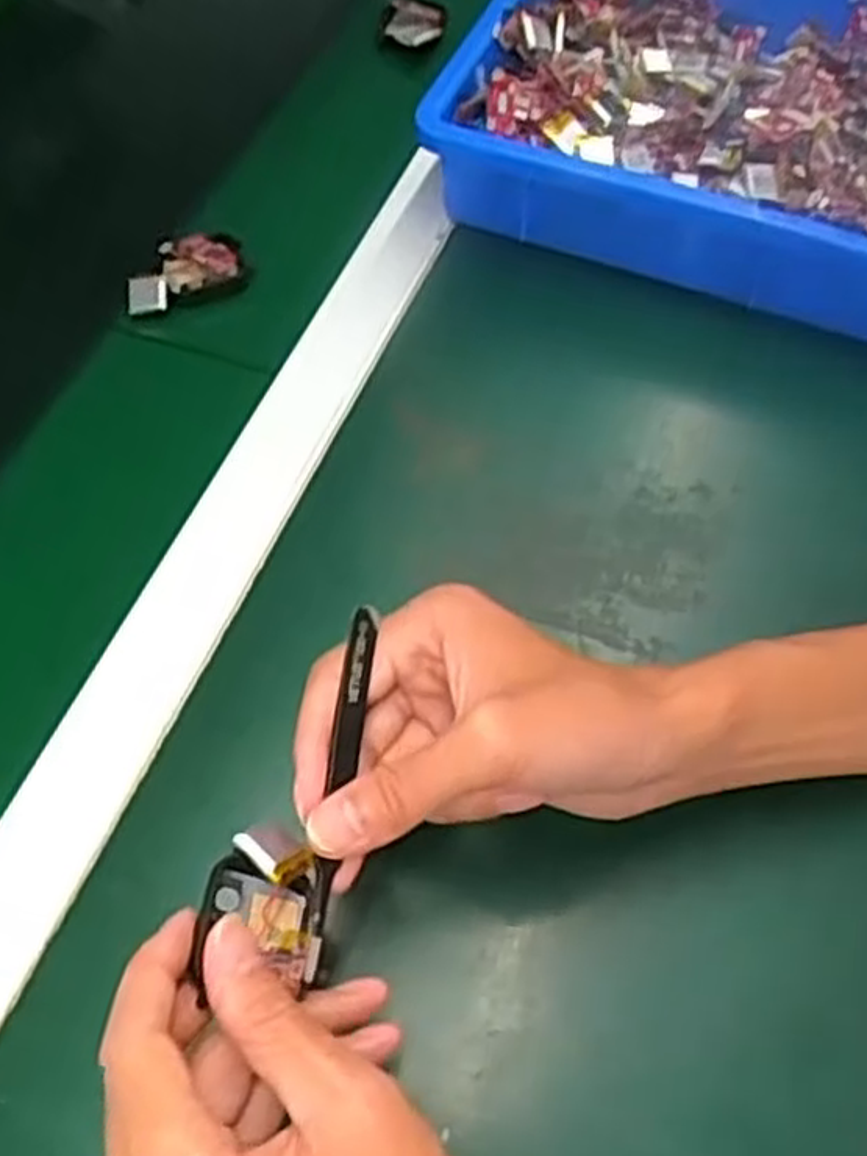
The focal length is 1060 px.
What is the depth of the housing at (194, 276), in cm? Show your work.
Edges: (126, 291), (243, 253)
True size across the line of sight ≈ 6.4 cm
Size in pixels = √((243 - 126)² + (291 - 253)²) = 123 px
Depth = focal length × true size / size in pixels = 1060 × 6.4 / 123 = 55.2 cm
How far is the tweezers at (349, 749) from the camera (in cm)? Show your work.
Edges: (365, 606), (318, 934)
True size across the line of sight ≈ 10.7 cm
Size in pixels = √((365 - 318)² + (934 - 606)²) = 331 px
Depth = focal length × true size / size in pixels = 1060 × 10.7 / 331 = 34.3 cm
